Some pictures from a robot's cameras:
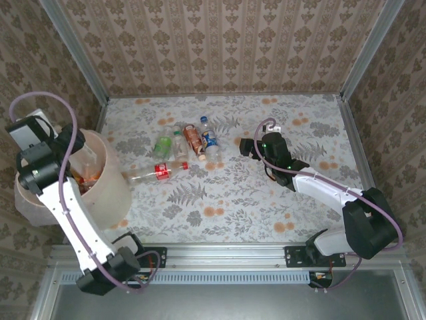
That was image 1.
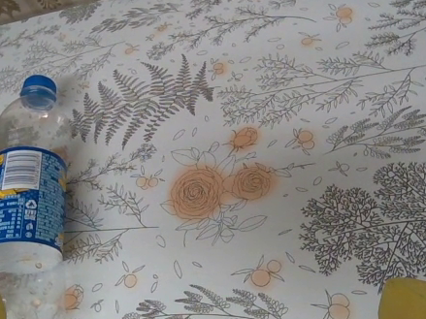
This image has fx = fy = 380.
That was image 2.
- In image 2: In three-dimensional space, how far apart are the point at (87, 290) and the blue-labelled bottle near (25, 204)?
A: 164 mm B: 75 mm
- B
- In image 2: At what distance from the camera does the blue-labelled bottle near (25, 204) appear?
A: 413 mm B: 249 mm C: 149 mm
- B
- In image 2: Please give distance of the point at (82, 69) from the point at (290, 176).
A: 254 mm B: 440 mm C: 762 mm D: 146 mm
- A
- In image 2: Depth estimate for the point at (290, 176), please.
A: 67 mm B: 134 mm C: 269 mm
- C
